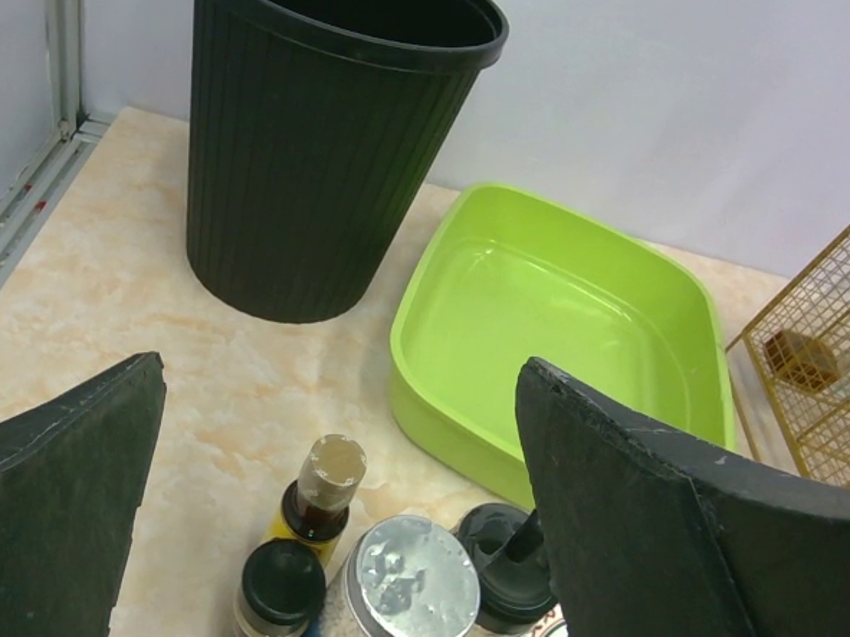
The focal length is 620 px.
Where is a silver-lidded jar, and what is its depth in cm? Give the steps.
Pixel: (406, 587)
Opposite edges: (338, 575), (475, 575)
Size in the image = 475 - 338 = 137 px
Actual size ≈ 6.0 cm
Distance = focal length * actual size / size in the image = 620 * 6.0 / 137 = 27.2 cm
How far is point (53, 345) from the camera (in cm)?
47.9
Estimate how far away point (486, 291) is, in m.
0.663
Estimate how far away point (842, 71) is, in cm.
68.0
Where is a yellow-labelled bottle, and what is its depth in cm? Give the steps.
Pixel: (312, 511)
Opposite edges: (292, 481), (348, 506)
Size in the image = sqrt((348 - 292)^2 + (506 - 481)^2) = 61 px
Actual size ≈ 3.1 cm
Distance = focal length * actual size / size in the image = 620 * 3.1 / 61 = 31.5 cm
